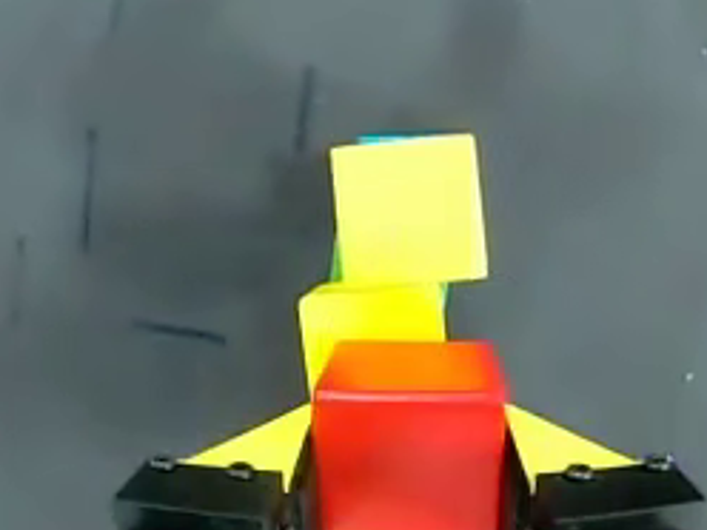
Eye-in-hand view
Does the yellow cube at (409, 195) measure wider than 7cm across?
no
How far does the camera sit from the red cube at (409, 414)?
Depth: 9.5cm.
